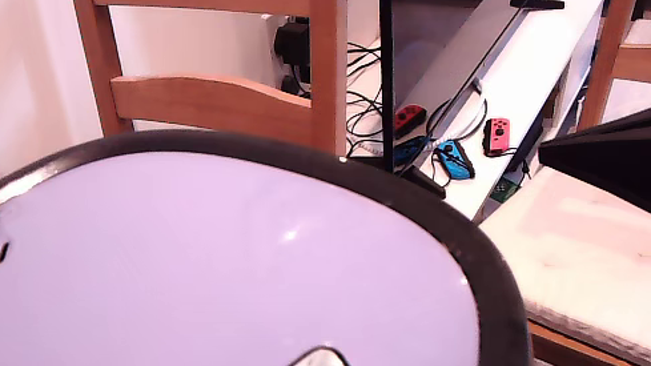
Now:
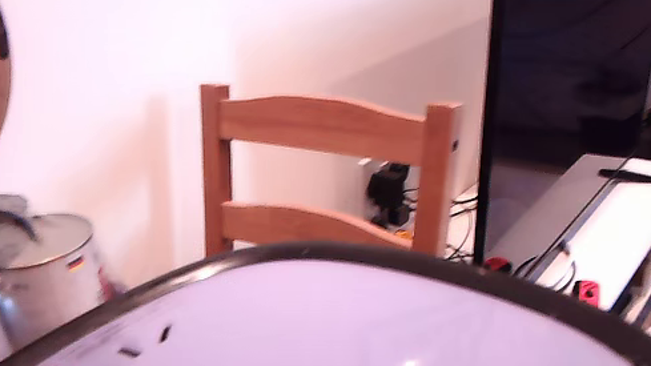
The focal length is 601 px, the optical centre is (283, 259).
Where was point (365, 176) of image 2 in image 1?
[270, 32]
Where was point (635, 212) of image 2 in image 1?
[546, 41]
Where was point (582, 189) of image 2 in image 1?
[493, 23]
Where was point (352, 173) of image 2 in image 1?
[256, 30]
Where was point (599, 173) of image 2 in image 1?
[510, 3]
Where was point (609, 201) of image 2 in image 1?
[521, 32]
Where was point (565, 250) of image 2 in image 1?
[477, 89]
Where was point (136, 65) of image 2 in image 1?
out of view
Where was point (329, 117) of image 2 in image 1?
out of view
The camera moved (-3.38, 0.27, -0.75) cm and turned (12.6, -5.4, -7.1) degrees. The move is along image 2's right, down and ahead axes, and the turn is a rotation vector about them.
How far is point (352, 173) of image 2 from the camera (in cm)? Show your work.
In image 1: (256, 30)
Lens distortion: small
Corrected for the turn = (256, 30) rotated by (-12.6, 5.4, 7.1) degrees = (332, 173)
Shift in x = 332 − 352 = -20 px
Pixels from centre = 332 − 283 = 49 px
Depth = (focal length × move right − pixels from centre × move ahead) ÷ shift = (601 × (-3.38) − 49 × (-0.75)) ÷ (-20) = (-2031.38 − (-36.75)) ÷ (-20) = -1994.63 ÷ (-20) = 99.7 cm
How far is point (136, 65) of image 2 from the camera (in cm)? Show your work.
In image 1: out of view, so can't triangulate
Depth by eye ≈ 66.9 cm
